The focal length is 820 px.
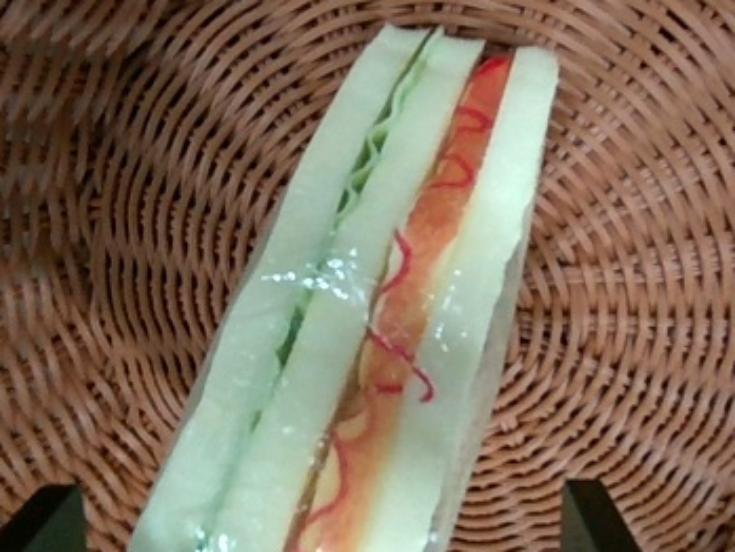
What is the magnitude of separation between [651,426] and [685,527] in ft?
0.120

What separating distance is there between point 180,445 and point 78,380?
0.117m

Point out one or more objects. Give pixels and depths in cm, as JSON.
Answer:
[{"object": "sandwich", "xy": [382, 346], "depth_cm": 16.1}]

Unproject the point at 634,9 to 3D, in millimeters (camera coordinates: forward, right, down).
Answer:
(199, 68, -67)

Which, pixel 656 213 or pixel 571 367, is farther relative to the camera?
pixel 571 367

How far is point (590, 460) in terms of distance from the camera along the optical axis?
23.9 cm

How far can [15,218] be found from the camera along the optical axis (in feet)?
0.782

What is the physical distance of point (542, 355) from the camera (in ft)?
0.760

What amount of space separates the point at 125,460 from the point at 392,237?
0.144 m

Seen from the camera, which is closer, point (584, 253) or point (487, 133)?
point (487, 133)

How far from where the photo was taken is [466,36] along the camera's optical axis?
0.208 metres

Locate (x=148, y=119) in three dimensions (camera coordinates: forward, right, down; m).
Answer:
(0.237, -0.062, -0.045)

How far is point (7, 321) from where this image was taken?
0.246 meters

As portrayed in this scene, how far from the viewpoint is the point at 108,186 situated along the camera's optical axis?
0.805ft

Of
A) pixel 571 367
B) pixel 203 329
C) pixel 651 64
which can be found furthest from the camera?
pixel 203 329

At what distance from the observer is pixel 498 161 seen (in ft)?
0.585

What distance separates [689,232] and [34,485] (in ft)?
0.661

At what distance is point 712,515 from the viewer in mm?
238
